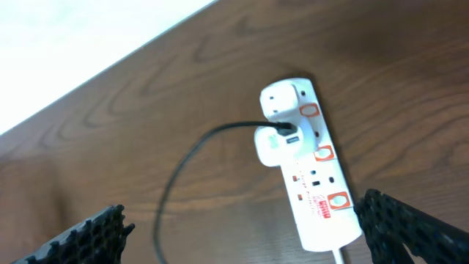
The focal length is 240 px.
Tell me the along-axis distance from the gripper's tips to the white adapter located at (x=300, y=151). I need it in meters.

The white adapter located at (x=300, y=151) is 0.153 m ahead.

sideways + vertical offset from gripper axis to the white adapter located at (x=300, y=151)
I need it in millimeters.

The in-plane displacement from the gripper axis to the white adapter located at (x=300, y=151) amounts to 73 mm right and 56 mm down.

